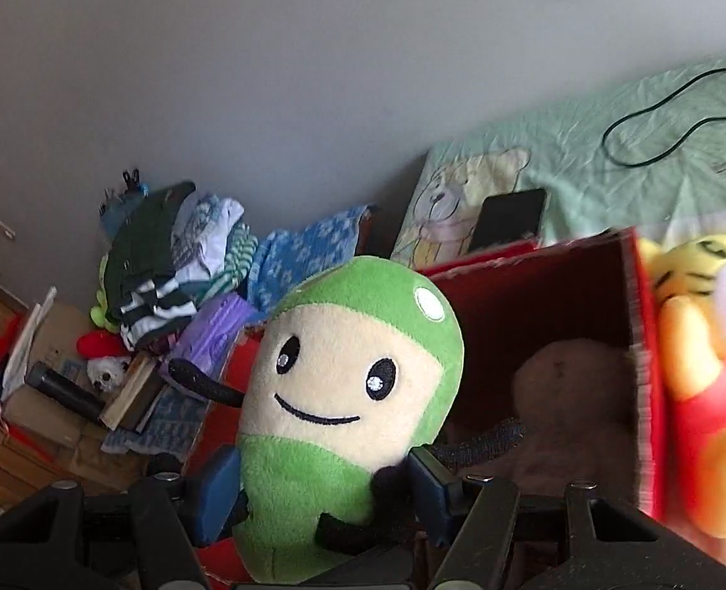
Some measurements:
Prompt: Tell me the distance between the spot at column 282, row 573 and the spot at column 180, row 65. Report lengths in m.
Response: 0.740 m.

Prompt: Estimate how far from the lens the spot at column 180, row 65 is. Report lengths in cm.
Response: 64.6 cm.

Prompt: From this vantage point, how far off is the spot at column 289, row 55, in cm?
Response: 59.6 cm.

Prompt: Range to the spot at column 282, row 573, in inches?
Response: 4.6 in.

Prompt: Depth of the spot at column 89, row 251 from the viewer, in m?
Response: 1.266 m.

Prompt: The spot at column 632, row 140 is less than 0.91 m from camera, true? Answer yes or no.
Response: Yes.

